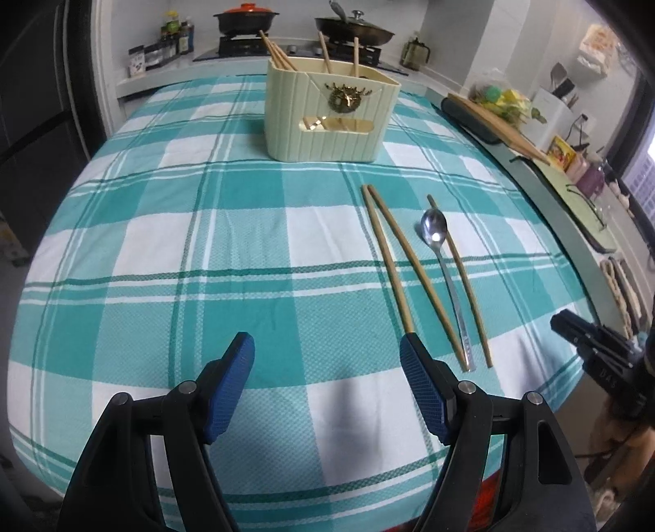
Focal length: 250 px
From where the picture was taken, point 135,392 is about 5.1 in away.
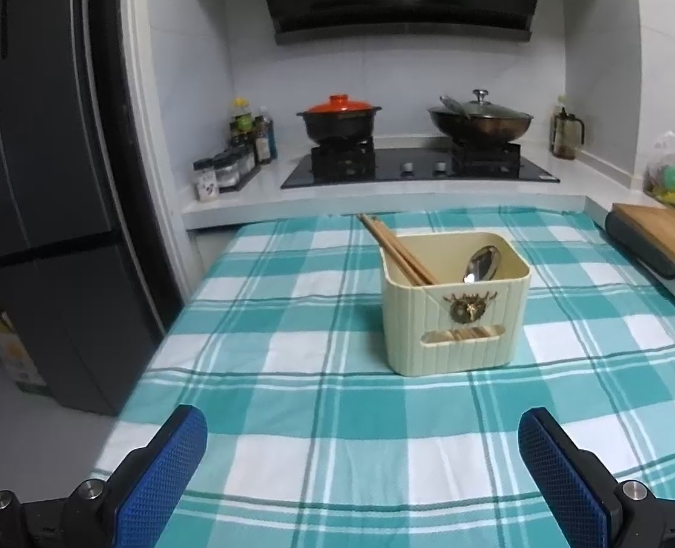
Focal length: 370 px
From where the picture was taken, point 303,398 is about 15.8 in away.
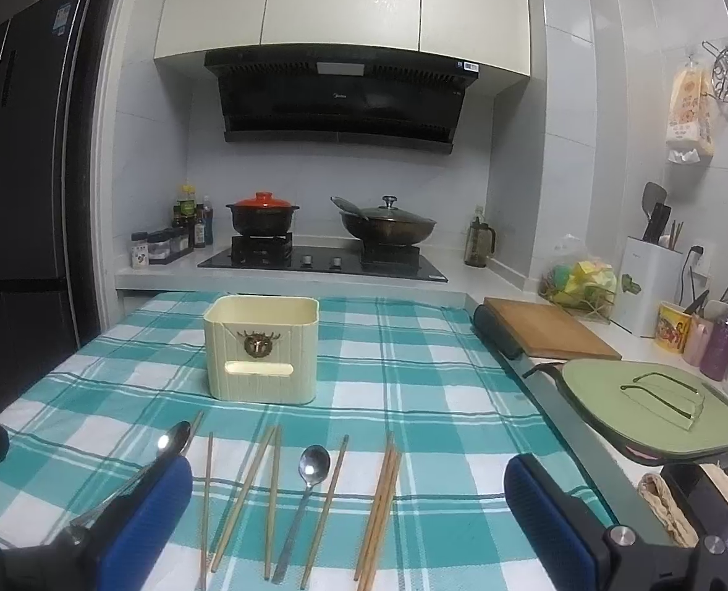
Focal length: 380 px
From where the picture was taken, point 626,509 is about 11.3 in away.
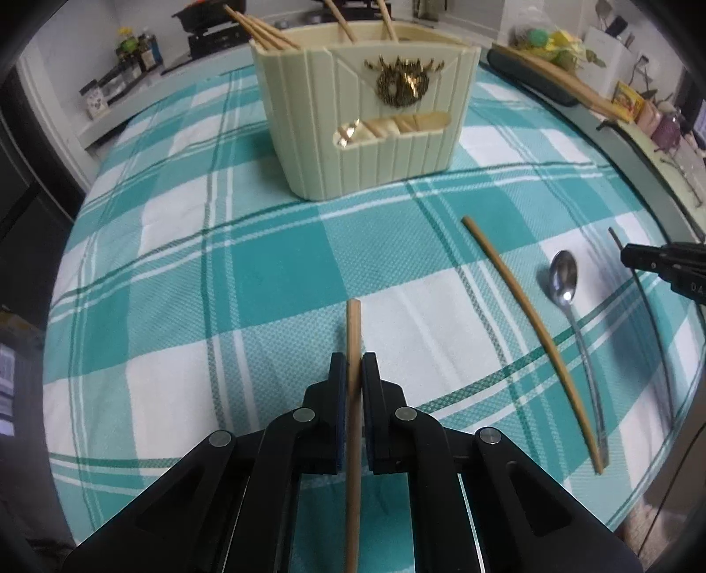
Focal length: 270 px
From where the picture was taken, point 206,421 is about 5.3 in away.
